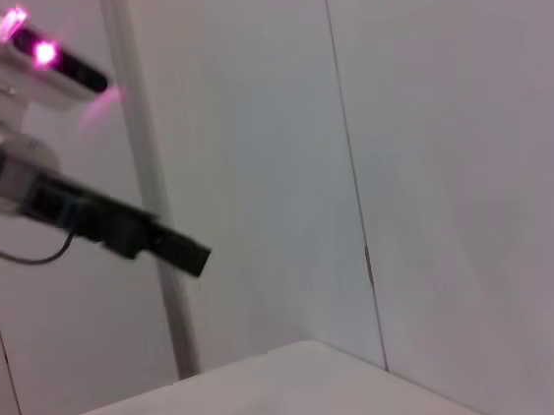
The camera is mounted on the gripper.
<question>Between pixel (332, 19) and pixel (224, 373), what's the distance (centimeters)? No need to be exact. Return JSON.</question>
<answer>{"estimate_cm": 46}</answer>
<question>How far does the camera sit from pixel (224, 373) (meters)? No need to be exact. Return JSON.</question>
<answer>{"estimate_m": 0.78}</answer>
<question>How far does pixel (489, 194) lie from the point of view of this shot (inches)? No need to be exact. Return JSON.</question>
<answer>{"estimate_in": 20}</answer>
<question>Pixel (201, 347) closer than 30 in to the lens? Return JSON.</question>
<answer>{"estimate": false}</answer>
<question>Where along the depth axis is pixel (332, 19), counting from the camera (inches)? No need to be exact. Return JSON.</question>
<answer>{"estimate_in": 25}</answer>
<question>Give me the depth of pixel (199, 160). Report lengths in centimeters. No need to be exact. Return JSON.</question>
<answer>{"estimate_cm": 109}</answer>
